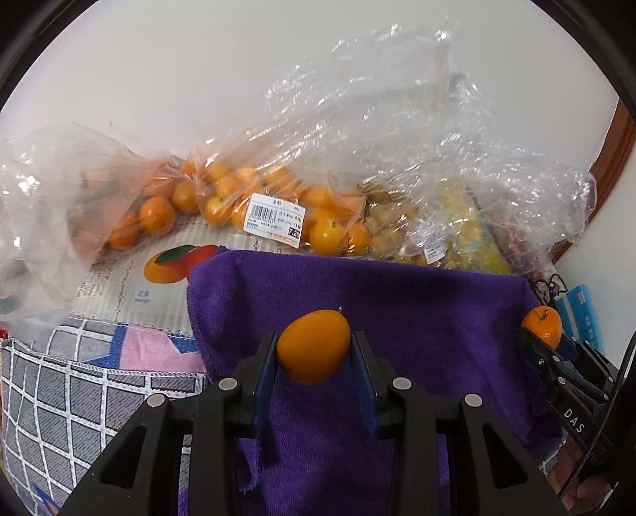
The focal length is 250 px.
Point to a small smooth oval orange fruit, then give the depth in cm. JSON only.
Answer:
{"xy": [315, 344], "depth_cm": 10.1}

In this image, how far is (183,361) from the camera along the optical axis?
5.90 inches

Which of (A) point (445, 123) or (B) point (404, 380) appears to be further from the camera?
(A) point (445, 123)

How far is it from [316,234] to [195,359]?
0.455 ft

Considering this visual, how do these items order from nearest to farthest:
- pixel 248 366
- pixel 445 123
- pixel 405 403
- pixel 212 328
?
pixel 405 403
pixel 248 366
pixel 212 328
pixel 445 123

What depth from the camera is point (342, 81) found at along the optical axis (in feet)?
0.48

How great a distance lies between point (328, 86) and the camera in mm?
149

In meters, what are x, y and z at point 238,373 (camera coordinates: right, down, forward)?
(-0.028, 0.036, 0.082)

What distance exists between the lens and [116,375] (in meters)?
0.13

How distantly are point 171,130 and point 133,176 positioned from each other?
0.11 meters

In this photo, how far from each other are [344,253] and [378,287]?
0.05 m

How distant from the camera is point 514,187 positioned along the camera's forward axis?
0.18 m

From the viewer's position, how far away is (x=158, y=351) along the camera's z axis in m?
0.15

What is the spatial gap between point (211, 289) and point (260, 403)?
0.10m

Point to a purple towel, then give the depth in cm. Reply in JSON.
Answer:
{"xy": [417, 316], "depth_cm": 20.0}

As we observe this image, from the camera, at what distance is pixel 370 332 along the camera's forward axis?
0.611 feet

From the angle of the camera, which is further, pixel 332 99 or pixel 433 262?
pixel 433 262

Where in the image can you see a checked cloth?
[78,397]

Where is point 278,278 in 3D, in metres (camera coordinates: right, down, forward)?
(-0.026, 0.002, 0.174)

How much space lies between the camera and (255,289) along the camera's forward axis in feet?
0.56
